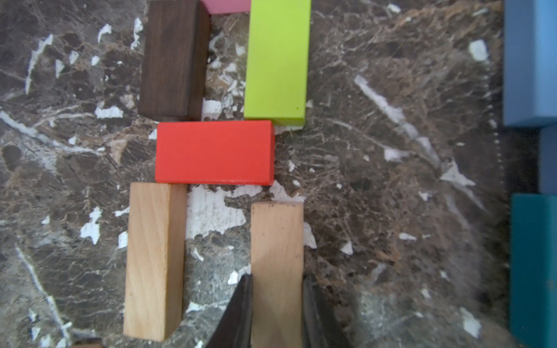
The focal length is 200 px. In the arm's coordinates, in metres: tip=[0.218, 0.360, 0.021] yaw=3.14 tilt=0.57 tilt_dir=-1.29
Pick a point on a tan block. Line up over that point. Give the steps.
Tan block: pixel (155, 259)
Spot straight below the gripper: (277, 285)
Error right in the image ≈ -0.063 m
Error up in the image ≈ 0.009 m
Image right, in the arm's axes = (cos(yaw), sin(yaw)) = (cos(3.14), sin(3.14)) = (-1.000, 0.002)
Image up, in the arm's axes = (-sin(yaw), cos(yaw)) = (-0.002, -1.000)
Move = error right × image right + error up × image up = -0.063 × (-1.000, 0.002) + 0.009 × (-0.002, -1.000) = (0.063, -0.009) m
New position = tip + move = (0.218, 0.360) + (0.063, -0.009) = (0.281, 0.351) m
Distance to move = √(0.063² + (-0.009)²) = 0.064 m
Lined up before the move (within 0.02 m)? 0.064 ≥ 0.02, so no
